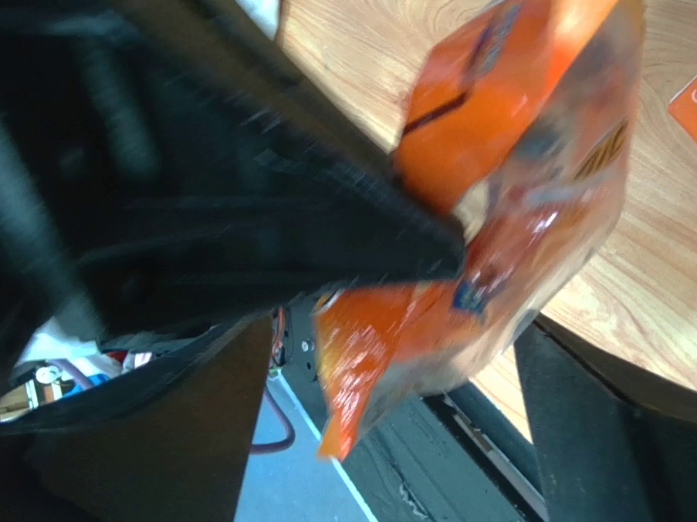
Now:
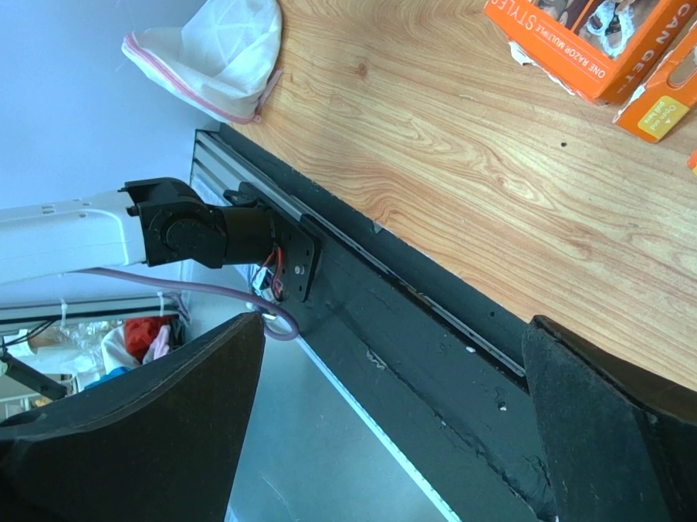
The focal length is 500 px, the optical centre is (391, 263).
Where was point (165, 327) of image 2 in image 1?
hidden
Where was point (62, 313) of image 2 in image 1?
hidden
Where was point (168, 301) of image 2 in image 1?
hidden
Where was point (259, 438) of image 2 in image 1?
[258, 492]
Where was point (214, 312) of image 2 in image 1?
hidden
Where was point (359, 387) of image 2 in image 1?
[386, 515]
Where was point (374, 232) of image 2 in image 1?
hidden
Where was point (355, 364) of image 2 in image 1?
[381, 486]
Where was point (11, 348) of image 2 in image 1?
out of view
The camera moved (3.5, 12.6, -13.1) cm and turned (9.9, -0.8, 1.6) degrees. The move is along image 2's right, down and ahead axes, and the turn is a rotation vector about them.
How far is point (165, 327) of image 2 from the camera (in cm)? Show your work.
In image 1: hidden, so can't triangulate
Estimated depth ≈ 85.1 cm
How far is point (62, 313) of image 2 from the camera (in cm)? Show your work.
In image 1: hidden, so can't triangulate
Estimated depth ≈ 75.2 cm
